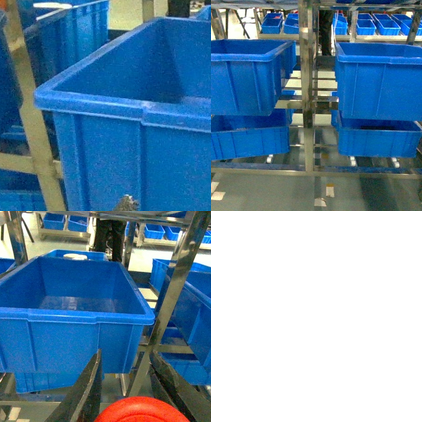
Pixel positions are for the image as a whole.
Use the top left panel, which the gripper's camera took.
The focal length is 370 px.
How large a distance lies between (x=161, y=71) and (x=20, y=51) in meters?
0.359

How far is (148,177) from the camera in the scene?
0.364 meters

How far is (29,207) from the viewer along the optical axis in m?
0.908

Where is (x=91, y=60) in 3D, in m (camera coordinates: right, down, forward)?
(-0.017, -0.056, 0.476)

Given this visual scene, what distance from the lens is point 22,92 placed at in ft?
1.747

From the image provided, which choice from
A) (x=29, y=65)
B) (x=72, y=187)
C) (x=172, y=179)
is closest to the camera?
(x=172, y=179)

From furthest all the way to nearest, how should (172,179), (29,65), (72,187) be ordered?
(29,65) > (72,187) > (172,179)

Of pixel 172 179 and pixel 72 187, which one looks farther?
pixel 72 187

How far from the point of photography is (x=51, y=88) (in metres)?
0.381

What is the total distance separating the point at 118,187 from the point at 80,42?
70.3 cm

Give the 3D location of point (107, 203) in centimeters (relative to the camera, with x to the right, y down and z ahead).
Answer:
(0.3, 10.6, 39.8)

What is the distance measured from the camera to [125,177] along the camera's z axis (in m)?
0.374

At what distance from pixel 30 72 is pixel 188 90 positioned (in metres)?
0.396

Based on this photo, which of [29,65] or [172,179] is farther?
[29,65]

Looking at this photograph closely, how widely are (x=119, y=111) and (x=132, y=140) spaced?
1.32 inches

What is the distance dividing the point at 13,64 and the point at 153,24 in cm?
32.2

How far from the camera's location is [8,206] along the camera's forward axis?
91.7 cm

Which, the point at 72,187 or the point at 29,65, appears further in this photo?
the point at 29,65

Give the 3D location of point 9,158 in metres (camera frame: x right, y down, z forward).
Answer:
(-0.153, 0.087, 0.621)

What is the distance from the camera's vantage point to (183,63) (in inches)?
30.79

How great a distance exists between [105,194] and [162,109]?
12.6 cm

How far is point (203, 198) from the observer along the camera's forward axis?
0.351m

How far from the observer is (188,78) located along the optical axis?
78.8cm
